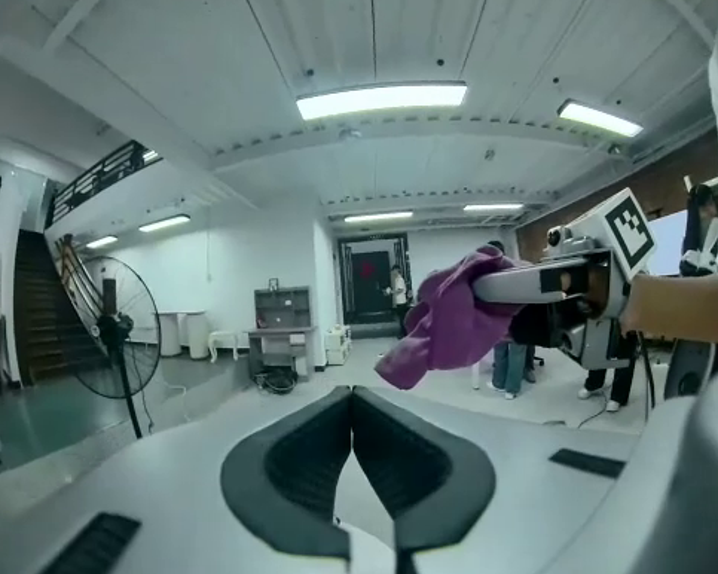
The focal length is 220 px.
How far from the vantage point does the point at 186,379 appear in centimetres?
207.4

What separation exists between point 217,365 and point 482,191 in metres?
5.320

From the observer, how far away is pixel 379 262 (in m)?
5.762

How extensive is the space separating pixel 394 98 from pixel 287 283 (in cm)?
274.6

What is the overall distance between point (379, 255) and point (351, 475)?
5010 millimetres

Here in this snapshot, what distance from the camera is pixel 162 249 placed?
348.1 centimetres

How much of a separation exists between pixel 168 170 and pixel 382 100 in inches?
113.16

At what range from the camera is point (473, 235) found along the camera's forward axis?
202.62 inches

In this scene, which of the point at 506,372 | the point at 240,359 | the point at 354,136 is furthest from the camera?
the point at 240,359

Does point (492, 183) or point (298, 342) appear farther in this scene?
point (492, 183)

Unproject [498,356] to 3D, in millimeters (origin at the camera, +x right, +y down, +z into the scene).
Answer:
(1431, 718, 2080)

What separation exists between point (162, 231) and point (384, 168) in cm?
433.4

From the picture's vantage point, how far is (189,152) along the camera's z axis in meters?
1.794

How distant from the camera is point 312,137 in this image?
6.765 feet

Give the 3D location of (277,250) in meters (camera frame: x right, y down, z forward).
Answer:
(-1.274, -0.564, 3.348)

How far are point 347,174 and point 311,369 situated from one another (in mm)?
2904

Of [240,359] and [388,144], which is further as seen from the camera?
[240,359]

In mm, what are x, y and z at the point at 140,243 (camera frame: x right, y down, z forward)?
(-4585, -874, 3514)

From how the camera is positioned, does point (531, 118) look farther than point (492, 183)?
No

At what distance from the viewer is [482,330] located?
18.4 centimetres

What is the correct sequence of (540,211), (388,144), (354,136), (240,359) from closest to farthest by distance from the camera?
(354,136), (388,144), (240,359), (540,211)

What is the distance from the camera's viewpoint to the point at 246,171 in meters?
2.623

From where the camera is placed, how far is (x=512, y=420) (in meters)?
1.522
